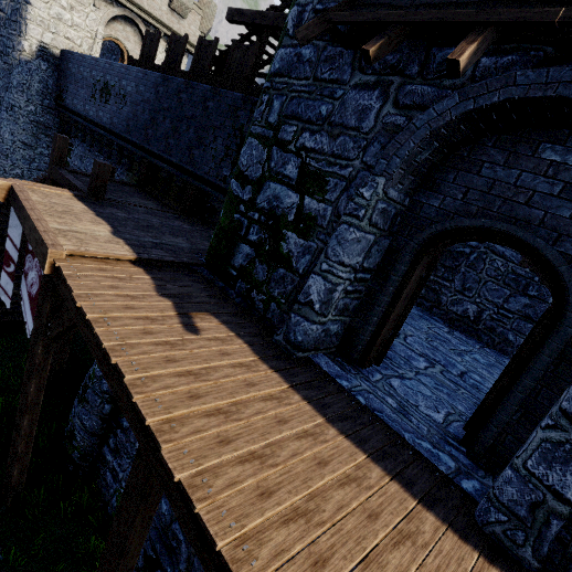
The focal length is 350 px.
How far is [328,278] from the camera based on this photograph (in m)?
5.29

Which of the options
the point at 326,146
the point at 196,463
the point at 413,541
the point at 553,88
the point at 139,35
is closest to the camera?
the point at 196,463

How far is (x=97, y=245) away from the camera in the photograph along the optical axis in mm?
6302

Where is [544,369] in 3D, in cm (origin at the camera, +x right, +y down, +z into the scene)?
(305, 99, 440)

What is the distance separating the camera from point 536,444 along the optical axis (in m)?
3.66

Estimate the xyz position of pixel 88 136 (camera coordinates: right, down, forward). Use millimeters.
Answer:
(-9762, -7385, 16809)

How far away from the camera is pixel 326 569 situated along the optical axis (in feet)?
8.92

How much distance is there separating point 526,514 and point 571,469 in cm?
65

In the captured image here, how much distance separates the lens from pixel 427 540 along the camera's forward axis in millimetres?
3394

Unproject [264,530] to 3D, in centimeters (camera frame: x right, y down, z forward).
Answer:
(-18, 193, 279)

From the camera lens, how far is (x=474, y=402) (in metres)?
6.72

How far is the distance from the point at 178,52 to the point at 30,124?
10.2m

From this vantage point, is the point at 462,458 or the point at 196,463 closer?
the point at 196,463

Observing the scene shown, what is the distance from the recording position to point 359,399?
16.8ft

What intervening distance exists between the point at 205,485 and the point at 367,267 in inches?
153

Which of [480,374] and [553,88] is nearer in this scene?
[553,88]

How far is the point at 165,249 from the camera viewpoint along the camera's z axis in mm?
7615

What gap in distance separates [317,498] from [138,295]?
385 cm

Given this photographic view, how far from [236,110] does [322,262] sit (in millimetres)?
6899

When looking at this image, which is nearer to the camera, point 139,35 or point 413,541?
point 413,541

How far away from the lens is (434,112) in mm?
4497

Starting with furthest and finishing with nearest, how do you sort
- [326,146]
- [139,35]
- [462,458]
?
[139,35], [326,146], [462,458]

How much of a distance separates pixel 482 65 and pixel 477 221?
1.83 meters
